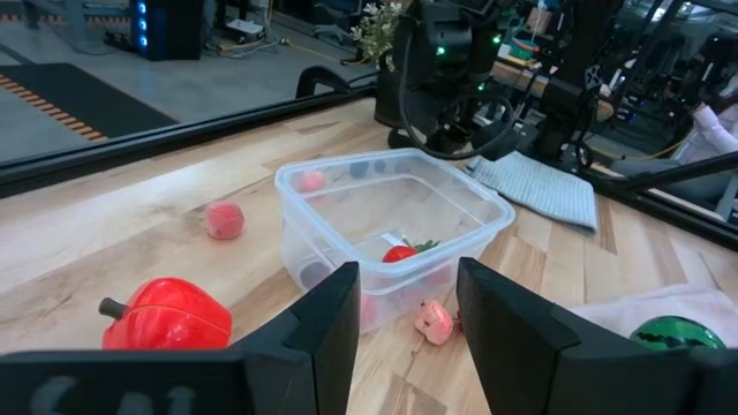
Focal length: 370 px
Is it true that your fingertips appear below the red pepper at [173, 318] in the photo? No.
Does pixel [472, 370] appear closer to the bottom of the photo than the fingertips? Yes.
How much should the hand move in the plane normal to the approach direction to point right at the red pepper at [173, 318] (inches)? It's 4.3 inches to the left and 2.3 inches down.
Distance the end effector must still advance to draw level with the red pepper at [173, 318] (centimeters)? The red pepper at [173, 318]: 5.8 centimeters.
